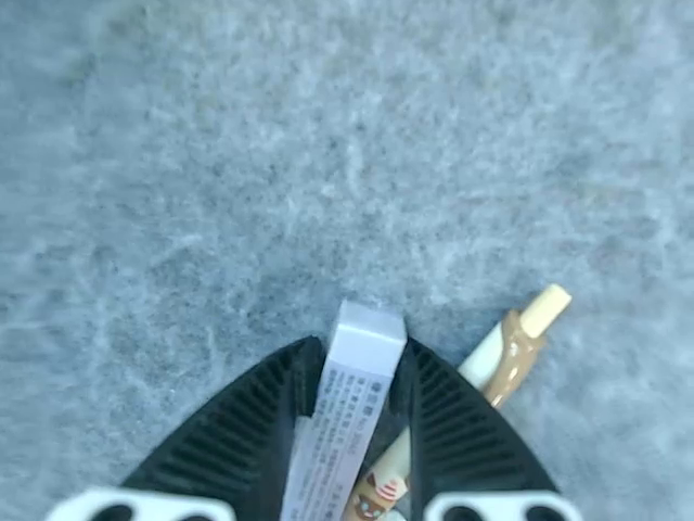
What's the depth of the surface at [223, 326] in this frame? Reply in plain English. Answer: The surface at [223, 326] sits 12.0 cm from the camera.
dist the white labelled bar at pixel [345, 418] to the surface at [223, 326]? Reply in plain English. Answer: A straight line from the white labelled bar at pixel [345, 418] to the surface at [223, 326] would be 3.7 cm long.
Estimate the camera's range to the surface at [439, 401]. Reply in plain English. Answer: The image puts the surface at [439, 401] at a depth of 9.8 cm.
How much extra depth does the surface at [18, 472] have over the surface at [622, 211]? Reply in plain English. Answer: How much farther the surface at [18, 472] is than the surface at [622, 211] from the camera: 3.9 cm.
How far away does the white labelled bar at pixel [345, 418] sit from the point where this was shot? Reply in plain English. Answer: The camera sees the white labelled bar at pixel [345, 418] at a depth of 11.2 cm.
